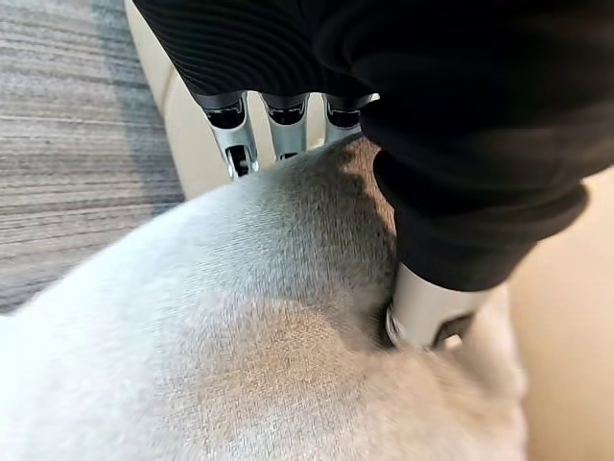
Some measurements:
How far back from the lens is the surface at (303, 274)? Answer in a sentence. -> The distance between the lens and the surface at (303, 274) is 9.1 centimeters.
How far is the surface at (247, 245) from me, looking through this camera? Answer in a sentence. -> The surface at (247, 245) sits 9.2 centimeters from the camera.
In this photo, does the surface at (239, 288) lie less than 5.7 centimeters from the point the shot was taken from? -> No.
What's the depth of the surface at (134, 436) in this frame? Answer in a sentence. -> Seen from the camera, the surface at (134, 436) lies at a depth of 8.8 centimeters.
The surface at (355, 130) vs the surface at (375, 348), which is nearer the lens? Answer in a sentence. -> Comparing how far the surface at (355, 130) and the surface at (375, 348) are from the camera, the nearer is the surface at (375, 348).
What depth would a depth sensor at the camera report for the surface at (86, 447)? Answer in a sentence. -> The distance between the lens and the surface at (86, 447) is 8.9 centimeters.
